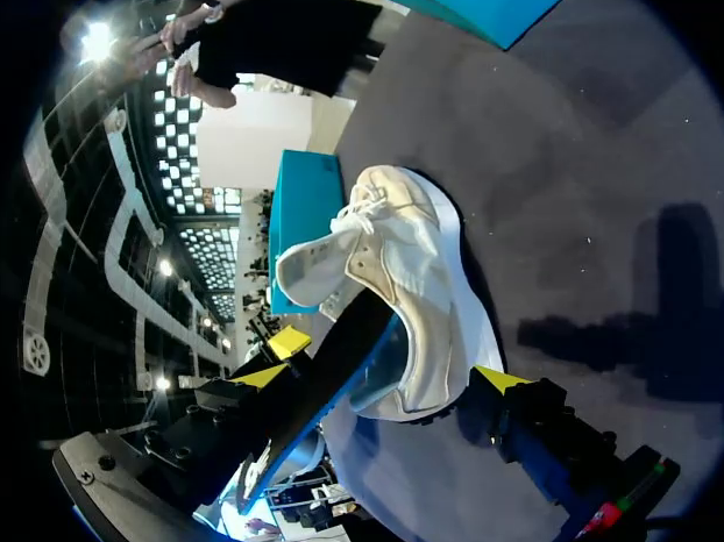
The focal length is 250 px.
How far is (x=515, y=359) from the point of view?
16.0 cm

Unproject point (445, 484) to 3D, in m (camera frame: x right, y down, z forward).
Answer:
(0.100, 0.273, 0.210)

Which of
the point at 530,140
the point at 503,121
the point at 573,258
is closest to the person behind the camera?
the point at 573,258

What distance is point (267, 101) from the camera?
443.2 cm

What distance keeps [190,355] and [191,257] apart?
2984mm

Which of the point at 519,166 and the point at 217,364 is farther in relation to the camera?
the point at 217,364

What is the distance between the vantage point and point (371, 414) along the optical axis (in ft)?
0.500

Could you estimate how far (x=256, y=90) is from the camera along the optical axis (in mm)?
4371

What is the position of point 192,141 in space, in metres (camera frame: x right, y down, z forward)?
(-4.109, -3.109, 4.205)

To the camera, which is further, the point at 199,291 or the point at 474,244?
the point at 199,291

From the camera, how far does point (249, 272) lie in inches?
257.29

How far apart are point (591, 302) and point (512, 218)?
9.2 cm

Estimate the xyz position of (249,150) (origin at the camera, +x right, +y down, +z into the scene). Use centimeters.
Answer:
(-257.9, -272.1, 465.3)

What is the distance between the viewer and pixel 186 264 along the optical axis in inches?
248.30

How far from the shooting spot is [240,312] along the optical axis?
20.710ft

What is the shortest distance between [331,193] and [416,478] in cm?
56.3

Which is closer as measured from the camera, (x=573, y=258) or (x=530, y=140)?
(x=573, y=258)

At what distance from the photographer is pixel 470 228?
0.689 feet

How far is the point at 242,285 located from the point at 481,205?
23.672 feet

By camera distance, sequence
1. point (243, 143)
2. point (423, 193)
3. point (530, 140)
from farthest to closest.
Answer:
1. point (243, 143)
2. point (423, 193)
3. point (530, 140)

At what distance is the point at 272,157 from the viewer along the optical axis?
5.010 meters

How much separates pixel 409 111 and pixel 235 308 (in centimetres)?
729.9
